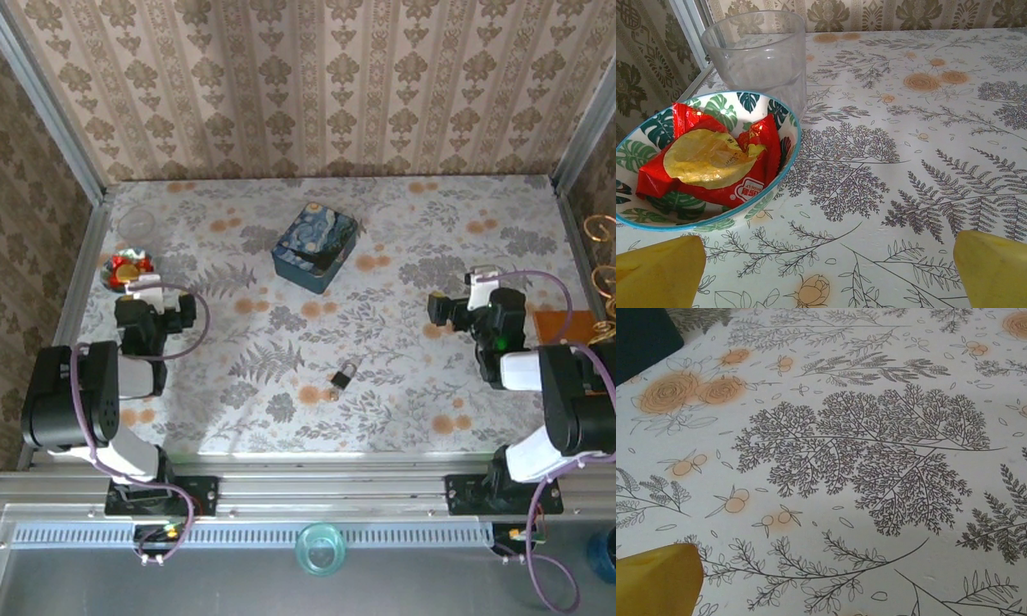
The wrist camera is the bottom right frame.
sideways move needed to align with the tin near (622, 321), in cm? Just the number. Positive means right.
-18
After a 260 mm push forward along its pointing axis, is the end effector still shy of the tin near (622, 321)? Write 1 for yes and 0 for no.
0
